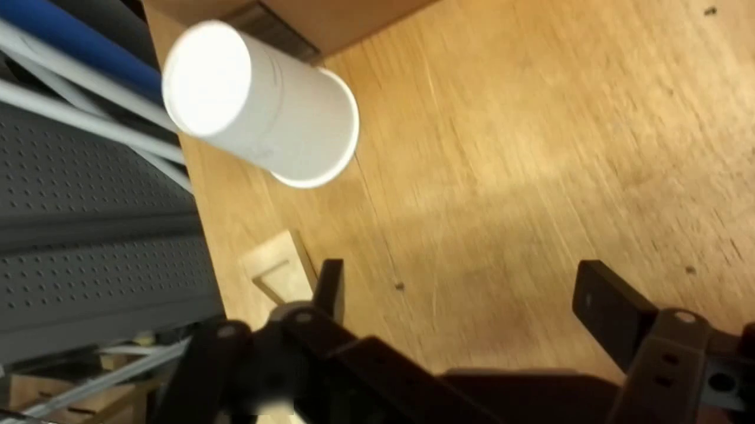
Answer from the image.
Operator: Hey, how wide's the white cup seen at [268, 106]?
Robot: It measures about 6.7 cm.
